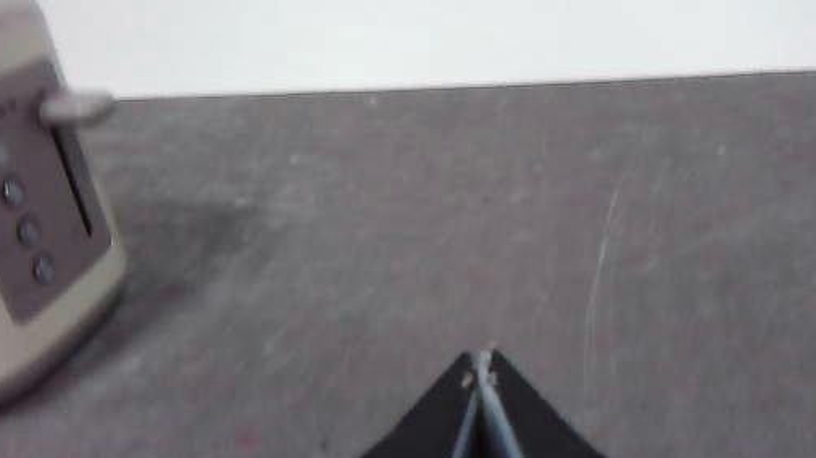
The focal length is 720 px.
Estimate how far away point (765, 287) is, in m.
0.411
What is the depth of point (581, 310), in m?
0.403
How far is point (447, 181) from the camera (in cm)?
56.7
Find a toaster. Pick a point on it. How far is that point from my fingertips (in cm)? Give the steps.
Where the fingertips would meet: pixel (486, 404), depth ≈ 12.3 cm
Toaster: pixel (36, 239), depth ≈ 34.9 cm
Forward = object depth - fingertip depth = 34.9 - 12.3 = 22.6 cm
Right of the fingertips ≈ -21.3 cm
Down from the fingertips ≈ -2.5 cm
Distance = sqrt(forward^2 + right^2 + down^2) = sqrt(22.6^2 + (-21.3)^2 + (-2.5)^2) = 31.2 cm
